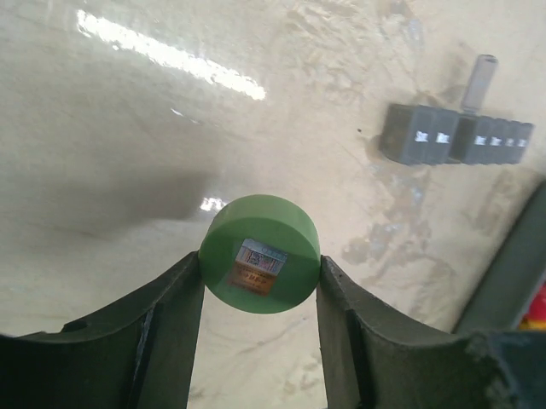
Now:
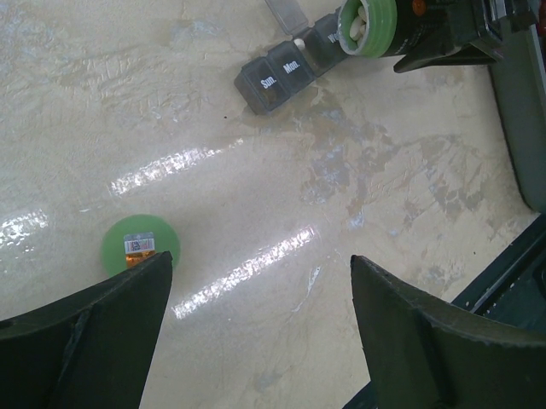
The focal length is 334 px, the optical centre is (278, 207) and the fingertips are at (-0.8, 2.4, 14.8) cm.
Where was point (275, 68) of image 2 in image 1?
[433, 128]
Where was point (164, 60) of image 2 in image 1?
[366, 28]
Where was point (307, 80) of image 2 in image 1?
[439, 159]
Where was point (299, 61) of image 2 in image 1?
[450, 139]
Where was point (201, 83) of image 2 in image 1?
[370, 81]
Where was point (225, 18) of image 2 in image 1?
[431, 40]
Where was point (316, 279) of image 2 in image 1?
[297, 327]
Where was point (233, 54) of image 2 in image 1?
[409, 79]
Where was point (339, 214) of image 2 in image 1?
[355, 280]
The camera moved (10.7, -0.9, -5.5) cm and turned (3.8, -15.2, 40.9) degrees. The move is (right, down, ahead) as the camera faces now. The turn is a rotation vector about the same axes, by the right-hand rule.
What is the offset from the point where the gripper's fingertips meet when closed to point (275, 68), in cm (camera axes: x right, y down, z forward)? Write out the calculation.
In image 1: (433, 128)
Lens distortion: small
Without the rotation = (433, 128) rotated by (-3.8, 15.2, -40.9) degrees = (444, 17)
Disparity in x = 444 − 275 = 169 px
Pixels from centre = 444 − 278 = 166 px
Depth = (focal length × move right − pixels from centre × move ahead) ÷ disparity = (334 × 10.7 − 166 × (-5.5)) ÷ 169 = (3573.8 − (-913)) ÷ 169 = 4486.8 ÷ 169 = 26.5 cm
Right of the camera = (x − centre x) × depth ÷ focal length = (275 − 278) × 26.5 ÷ 334 = -0.2 cm
Down from the camera = (y − centre y) × depth ÷ focal length = (68 − 207) × 26.5 ÷ 334 = -11.0 cm
From the fingertips = (right, down, depth) − fingertips = (-0.2, -11.0, 26.5) − (-0.8, 2.4, 14.8) = (0.6, -13.4, 11.7) cm
Would closing now pinch that exact spot? no
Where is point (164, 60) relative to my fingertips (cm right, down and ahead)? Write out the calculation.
In image 1: (366, 28)
Lens distortion: small
Without the rotation = (366, 28) rotated by (-3.8, 15.2, -40.9) degrees = (316, 2)
Disparity in x = 316 − 164 = 152 px
Pixels from centre = 316 − 278 = 38 px
Depth = (focal length × move right − pixels from centre × move ahead) ÷ disparity = (334 × 10.7 − 38 × (-5.5)) ÷ 152 = (3573.8 − (-209)) ÷ 152 = 3782.8 ÷ 152 = 24.9 cm
Right of the camera ≈ -8.6 cm
Down from the camera ≈ -11.1 cm
From the fingertips = (right, down, depth) − fingertips = (-8.6, -11.1, 24.9) − (-0.8, 2.4, 14.8) = (-7.8, -13.5, 10.1) cm
Would closing now pinch that exact spot? no
